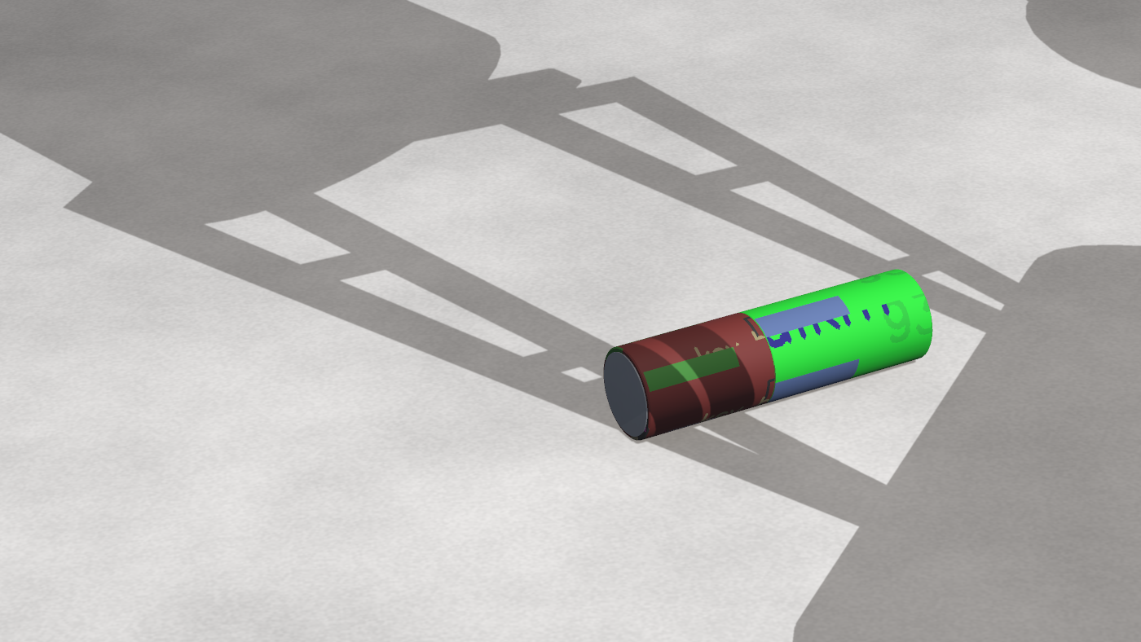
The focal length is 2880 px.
**Question:** Guess how far the battery located at (766, 353) is from the lens.
**Answer:** 16.8 inches

**Question:** Along the viewing direction, how far away is pixel (244, 634)?
**Answer:** 15.1 inches

**Question:** In this image, which is closer: pixel (623, 351) or pixel (909, 191)?
**Answer:** Pixel (623, 351)

